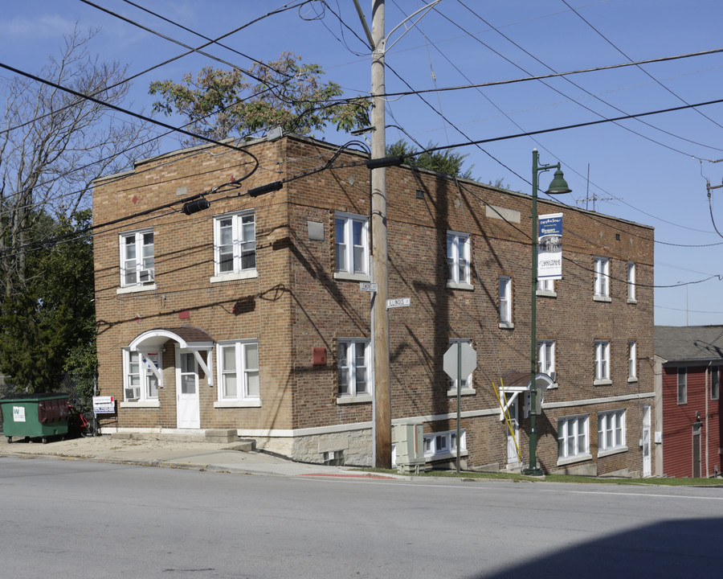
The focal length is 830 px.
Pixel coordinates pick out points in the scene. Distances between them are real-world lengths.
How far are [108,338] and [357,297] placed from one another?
7.64 m

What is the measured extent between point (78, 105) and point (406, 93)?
70.3ft

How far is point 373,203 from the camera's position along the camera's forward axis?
1805 cm

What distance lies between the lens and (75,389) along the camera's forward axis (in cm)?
2481

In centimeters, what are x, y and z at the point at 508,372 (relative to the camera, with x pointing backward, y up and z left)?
(-2648, -265, -468)

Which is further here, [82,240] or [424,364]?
[82,240]

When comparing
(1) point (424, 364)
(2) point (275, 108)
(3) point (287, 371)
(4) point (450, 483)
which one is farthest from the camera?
(2) point (275, 108)

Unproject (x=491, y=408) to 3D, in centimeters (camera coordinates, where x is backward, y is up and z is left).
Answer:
(-2569, -367, -402)

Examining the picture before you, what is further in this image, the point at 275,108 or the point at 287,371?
the point at 275,108

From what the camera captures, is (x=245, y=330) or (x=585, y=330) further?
(x=585, y=330)

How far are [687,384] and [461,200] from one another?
62.9 feet

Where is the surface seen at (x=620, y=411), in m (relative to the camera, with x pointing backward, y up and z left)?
(-32.78, -4.81, -10.23)

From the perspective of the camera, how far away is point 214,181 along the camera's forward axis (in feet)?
69.7

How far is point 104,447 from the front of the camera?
21141 millimetres

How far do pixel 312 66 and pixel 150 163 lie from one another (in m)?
15.9

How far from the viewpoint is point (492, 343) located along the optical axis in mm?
25969

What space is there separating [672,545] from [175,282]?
53.4ft

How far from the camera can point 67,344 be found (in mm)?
26109

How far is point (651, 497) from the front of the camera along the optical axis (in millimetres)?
12734

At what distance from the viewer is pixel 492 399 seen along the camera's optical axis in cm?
2577

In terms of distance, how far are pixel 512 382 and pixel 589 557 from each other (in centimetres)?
1858

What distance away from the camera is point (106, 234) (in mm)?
23734

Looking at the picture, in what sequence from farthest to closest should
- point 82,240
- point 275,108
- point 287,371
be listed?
point 275,108
point 82,240
point 287,371
